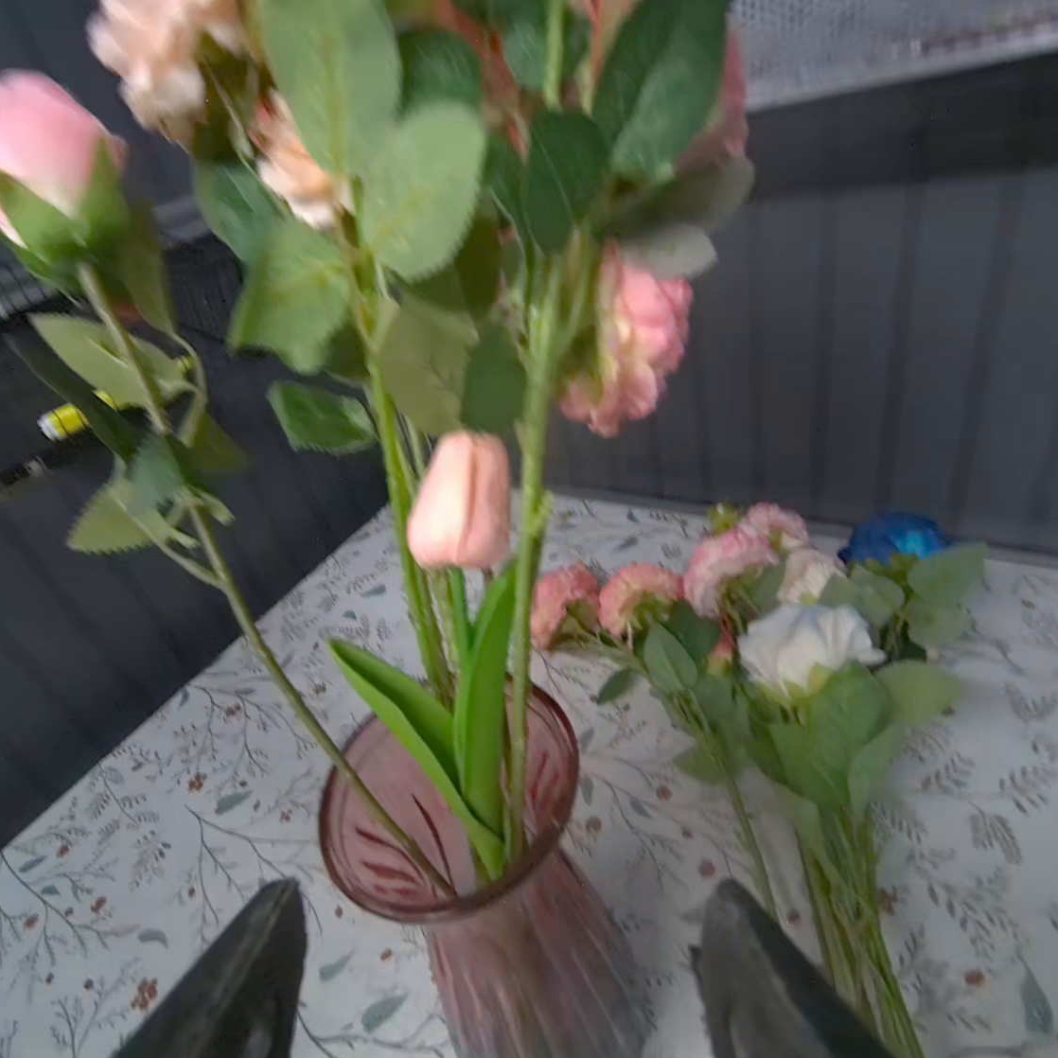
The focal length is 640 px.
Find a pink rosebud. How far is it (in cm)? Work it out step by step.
Pixel: (464, 499)
Edge pixels: (458, 432), (458, 566)
Apparent span = 566 − 432 = 134 px
Real span ≈ 4.1 cm
Distance = focal length × real span / apparent span = 640 × 4.1 / 134 = 19.6 cm
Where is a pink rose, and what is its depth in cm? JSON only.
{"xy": [16, 128], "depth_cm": 21.0}
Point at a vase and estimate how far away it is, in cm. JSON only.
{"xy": [533, 967], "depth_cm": 25.3}
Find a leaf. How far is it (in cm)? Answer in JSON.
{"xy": [325, 419], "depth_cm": 25.3}
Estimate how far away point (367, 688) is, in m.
0.220
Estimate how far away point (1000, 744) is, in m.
0.410
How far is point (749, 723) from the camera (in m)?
0.427
